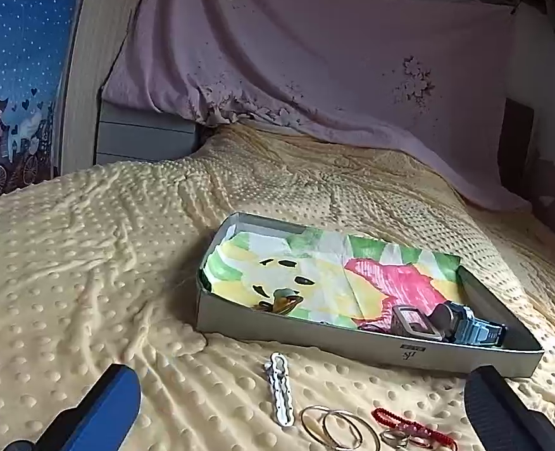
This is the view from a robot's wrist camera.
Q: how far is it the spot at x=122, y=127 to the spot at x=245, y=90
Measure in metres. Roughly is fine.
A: Best guess: 0.50 metres.
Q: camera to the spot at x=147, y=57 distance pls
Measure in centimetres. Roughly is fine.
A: The spot at x=147, y=57 sits about 138 centimetres away.
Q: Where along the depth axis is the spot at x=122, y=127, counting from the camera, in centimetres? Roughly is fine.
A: Estimated at 141 centimetres.
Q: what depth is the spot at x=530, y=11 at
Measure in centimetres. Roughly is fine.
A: Maybe 145 centimetres.
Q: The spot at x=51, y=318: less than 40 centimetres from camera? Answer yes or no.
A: Yes
